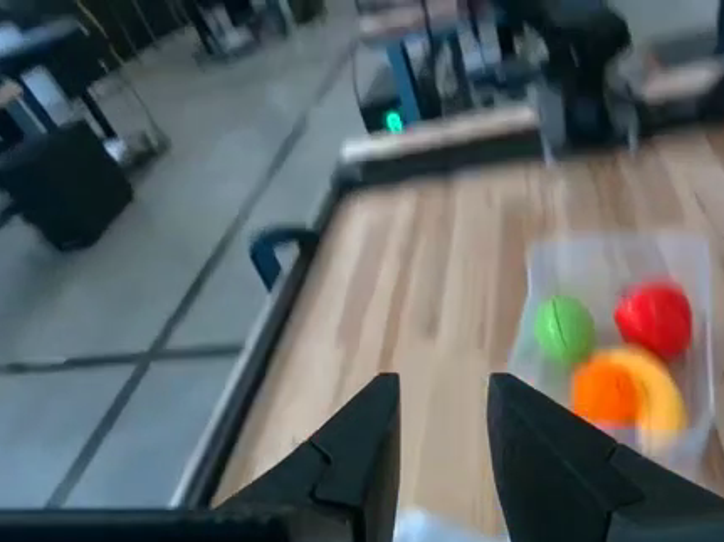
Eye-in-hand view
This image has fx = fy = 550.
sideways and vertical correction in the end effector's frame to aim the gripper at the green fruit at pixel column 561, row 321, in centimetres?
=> It's 11.8cm right and 10.8cm down in the gripper's frame.
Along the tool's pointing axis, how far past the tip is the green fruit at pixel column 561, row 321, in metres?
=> The green fruit at pixel column 561, row 321 is 0.319m ahead.
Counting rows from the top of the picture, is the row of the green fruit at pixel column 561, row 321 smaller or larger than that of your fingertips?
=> The row number is smaller for the green fruit at pixel column 561, row 321.
